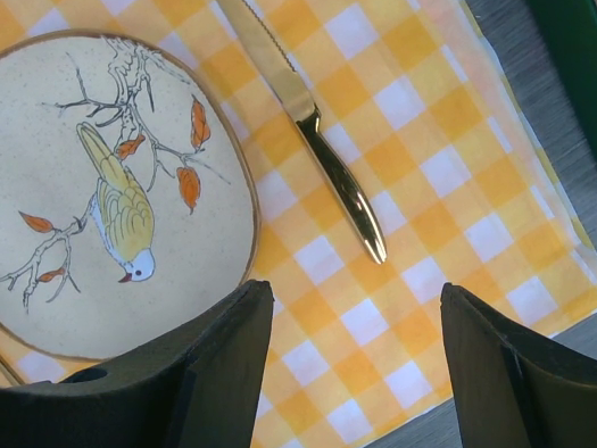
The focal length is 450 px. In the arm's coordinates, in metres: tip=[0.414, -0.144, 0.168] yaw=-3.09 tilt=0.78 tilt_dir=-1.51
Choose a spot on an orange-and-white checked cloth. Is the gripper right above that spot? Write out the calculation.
Orange-and-white checked cloth: at (423, 118)
Going straight down, the gripper lands at: (357, 243)
Error right in the image ≈ 0.042 m
Error up in the image ≈ 0.080 m
Image right, in the arm's axes = (cos(yaw), sin(yaw)) = (cos(-3.09), sin(-3.09)) = (-0.999, -0.052)
Image up, in the arm's axes = (-sin(yaw), cos(yaw)) = (0.052, -0.999)
Move = error right · image right + error up · image up = 0.042 · (-0.999, -0.052) + 0.080 · (0.052, -0.999) = (-0.038, -0.082) m
Goal = tip + move = (0.414, -0.144) + (-0.038, -0.082) = (0.376, -0.226) m
Length of the move = √((-0.038)² + (-0.082)²) = 0.090 m
Lined up (within 0.02 m)? 0.090 ≥ 0.02, so no
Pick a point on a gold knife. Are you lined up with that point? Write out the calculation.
Gold knife: at (266, 54)
Going straight down, the gripper lands at: (357, 243)
Error right in the image ≈ -0.056 m
Error up in the image ≈ 0.119 m
Image right, in the arm's axes = (cos(yaw), sin(yaw)) = (cos(-3.09), sin(-3.09)) = (-0.999, -0.052)
Image up, in the arm's axes = (-sin(yaw), cos(yaw)) = (0.052, -0.999)
Move = error right · image right + error up · image up = -0.056 · (-0.999, -0.052) + 0.119 · (0.052, -0.999) = (0.062, -0.116) m
Goal = tip + move = (0.414, -0.144) + (0.062, -0.116) = (0.476, -0.260) m
Length of the move = √(0.062² + (-0.116)²) = 0.132 m
Lined up (within 0.02 m)? 0.132 ≥ 0.02, so no
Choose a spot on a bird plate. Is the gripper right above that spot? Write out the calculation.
Bird plate: at (130, 201)
Going straight down, the gripper lands at: (357, 243)
Error right in the image ≈ -0.144 m
Error up in the image ≈ 0.027 m
Image right, in the arm's axes = (cos(yaw), sin(yaw)) = (cos(-3.09), sin(-3.09)) = (-0.999, -0.052)
Image up, in the arm's axes = (-sin(yaw), cos(yaw)) = (0.052, -0.999)
Move = error right · image right + error up · image up = -0.144 · (-0.999, -0.052) + 0.027 · (0.052, -0.999) = (0.145, -0.019) m
Goal = tip + move = (0.414, -0.144) + (0.145, -0.019) = (0.559, -0.163) m
Length of the move = √(0.145² + (-0.019)²) = 0.146 m
Lined up (within 0.02 m)? 0.146 ≥ 0.02, so no
